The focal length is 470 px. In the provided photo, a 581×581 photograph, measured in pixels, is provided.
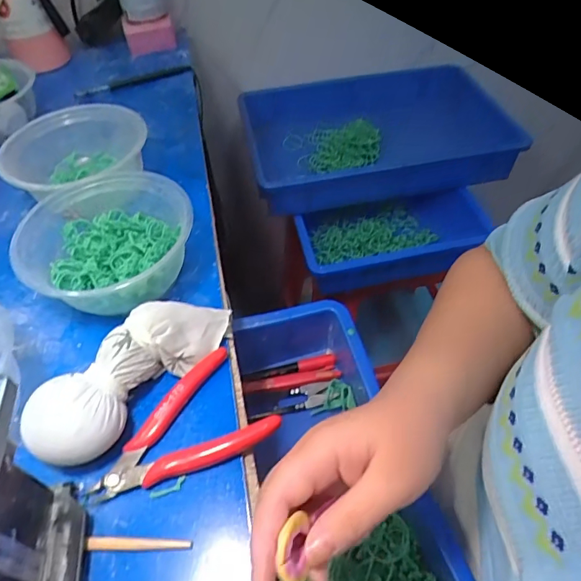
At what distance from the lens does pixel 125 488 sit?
28.9 cm

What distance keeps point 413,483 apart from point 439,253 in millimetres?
510

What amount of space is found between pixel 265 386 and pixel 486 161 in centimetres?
50.1

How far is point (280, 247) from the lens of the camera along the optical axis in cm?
102.9

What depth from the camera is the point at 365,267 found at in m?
0.682

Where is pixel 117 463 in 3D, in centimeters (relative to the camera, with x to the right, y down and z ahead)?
(-11.2, 11.2, 30.1)

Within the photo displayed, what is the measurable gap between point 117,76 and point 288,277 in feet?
1.935

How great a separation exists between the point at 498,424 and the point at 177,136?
447 mm

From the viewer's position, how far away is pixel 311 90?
833mm

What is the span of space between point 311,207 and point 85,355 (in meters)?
0.446

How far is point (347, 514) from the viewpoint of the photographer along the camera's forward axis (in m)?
0.227

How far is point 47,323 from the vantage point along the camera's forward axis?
0.382 m

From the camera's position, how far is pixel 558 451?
0.241m

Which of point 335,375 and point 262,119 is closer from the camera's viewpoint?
point 335,375

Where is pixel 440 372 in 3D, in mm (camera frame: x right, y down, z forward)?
(91, 50, 284)

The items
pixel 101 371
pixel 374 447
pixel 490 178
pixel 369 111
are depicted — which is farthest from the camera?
pixel 369 111

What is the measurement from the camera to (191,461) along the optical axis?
0.294 metres

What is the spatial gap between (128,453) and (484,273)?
0.310m

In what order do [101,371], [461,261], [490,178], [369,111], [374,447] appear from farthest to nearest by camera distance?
1. [369,111]
2. [490,178]
3. [461,261]
4. [101,371]
5. [374,447]

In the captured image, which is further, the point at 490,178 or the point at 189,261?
the point at 490,178

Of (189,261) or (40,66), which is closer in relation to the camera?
(189,261)

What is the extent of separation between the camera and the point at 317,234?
80.3cm

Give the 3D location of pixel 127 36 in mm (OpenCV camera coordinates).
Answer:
(-239, -371, 685)
